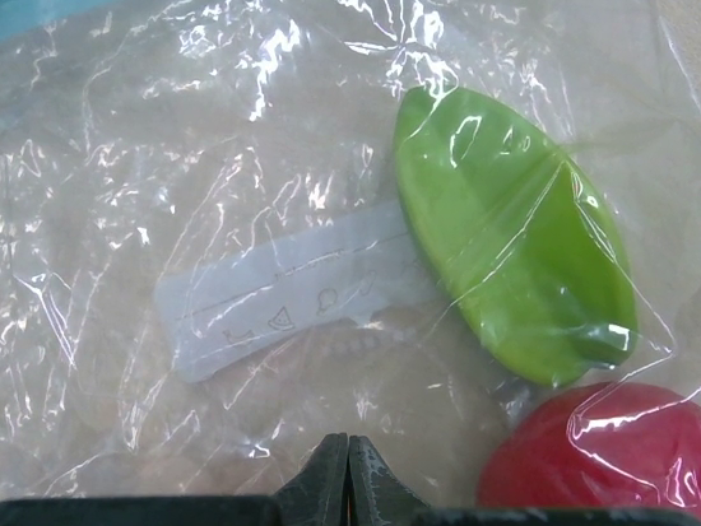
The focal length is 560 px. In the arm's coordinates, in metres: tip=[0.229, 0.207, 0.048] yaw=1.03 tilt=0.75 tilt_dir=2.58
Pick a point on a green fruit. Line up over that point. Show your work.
Green fruit: pixel (510, 218)
Spot straight below the gripper: (344, 411)
Error right in the image ≈ 0.041 m
Error up in the image ≈ 0.057 m
Image right, in the arm's axes = (cos(yaw), sin(yaw)) = (cos(1.03), sin(1.03)) = (0.515, 0.857)
Image up, in the arm's axes = (-sin(yaw), cos(yaw)) = (-0.857, 0.515)
Move = error right × image right + error up × image up = 0.041 × (0.515, 0.857) + 0.057 × (-0.857, 0.515) = (-0.028, 0.064) m
Target = tip + move = (0.229, 0.207) + (-0.028, 0.064) = (0.201, 0.271) m
Distance to move = √((-0.028)² + 0.064²) = 0.070 m
Lined up already (within 0.02 m)? 0.070 ≥ 0.02, so no
